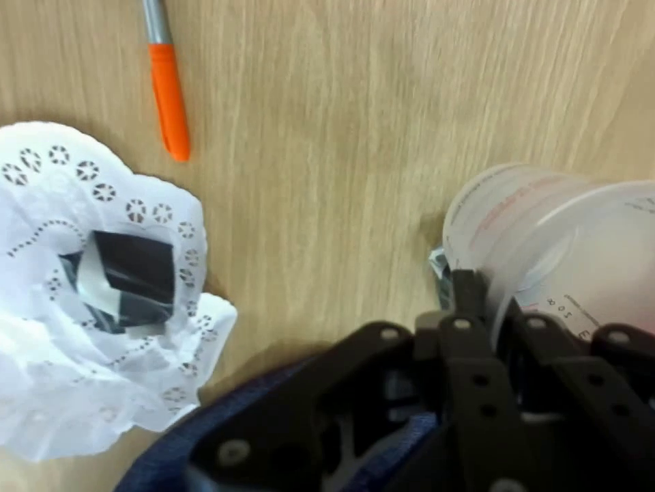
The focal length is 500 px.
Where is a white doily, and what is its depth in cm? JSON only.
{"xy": [50, 383], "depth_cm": 32.3}
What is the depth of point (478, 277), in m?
0.160
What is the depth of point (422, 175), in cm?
31.2
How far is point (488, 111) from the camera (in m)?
0.299
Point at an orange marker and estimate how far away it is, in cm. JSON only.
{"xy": [166, 79], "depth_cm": 27.5}
